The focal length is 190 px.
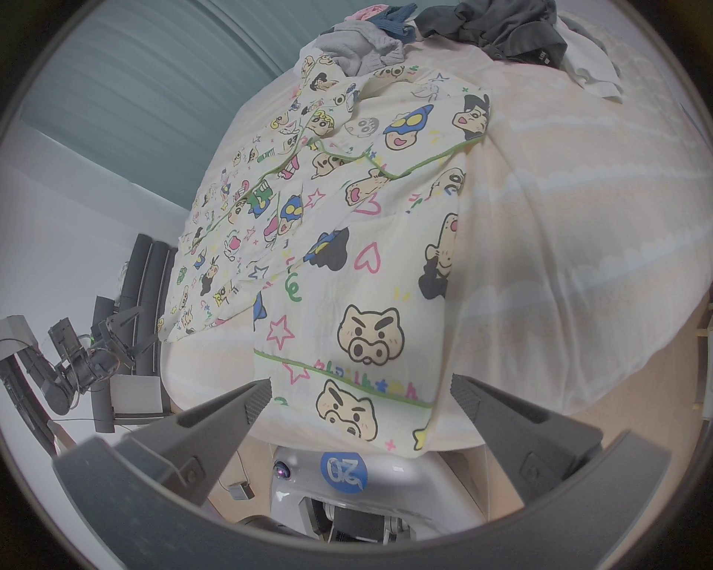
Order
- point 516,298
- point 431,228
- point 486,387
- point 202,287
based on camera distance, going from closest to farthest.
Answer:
point 486,387
point 516,298
point 431,228
point 202,287

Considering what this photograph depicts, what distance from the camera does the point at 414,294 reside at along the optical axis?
0.406 feet

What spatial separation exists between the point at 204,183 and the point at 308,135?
586mm

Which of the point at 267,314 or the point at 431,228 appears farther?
the point at 267,314

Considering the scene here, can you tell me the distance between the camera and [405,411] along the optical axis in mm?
112

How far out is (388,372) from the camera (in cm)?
12.1

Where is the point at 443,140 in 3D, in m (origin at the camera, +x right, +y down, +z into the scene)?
(0.072, -0.120, 0.127)

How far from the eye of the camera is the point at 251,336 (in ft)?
0.58

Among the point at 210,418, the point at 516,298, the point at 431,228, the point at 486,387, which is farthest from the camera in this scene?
the point at 431,228

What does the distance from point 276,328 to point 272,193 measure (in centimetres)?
17.7

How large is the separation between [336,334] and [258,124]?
25.40 inches

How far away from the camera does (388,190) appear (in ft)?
0.46

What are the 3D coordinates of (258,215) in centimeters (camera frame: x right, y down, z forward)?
(-13.1, -9.4, 23.3)

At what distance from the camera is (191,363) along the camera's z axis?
0.23m

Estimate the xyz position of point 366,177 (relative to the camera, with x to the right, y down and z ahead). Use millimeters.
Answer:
(9, -100, 163)

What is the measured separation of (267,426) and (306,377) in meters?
0.09

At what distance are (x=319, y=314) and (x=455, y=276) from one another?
0.10m

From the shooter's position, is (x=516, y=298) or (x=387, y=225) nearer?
(x=516, y=298)

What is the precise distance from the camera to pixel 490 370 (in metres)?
0.10

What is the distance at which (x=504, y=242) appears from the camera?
0.10 meters

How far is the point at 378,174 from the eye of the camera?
0.16 meters

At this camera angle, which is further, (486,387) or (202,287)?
(202,287)

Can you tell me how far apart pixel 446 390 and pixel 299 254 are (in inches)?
6.12
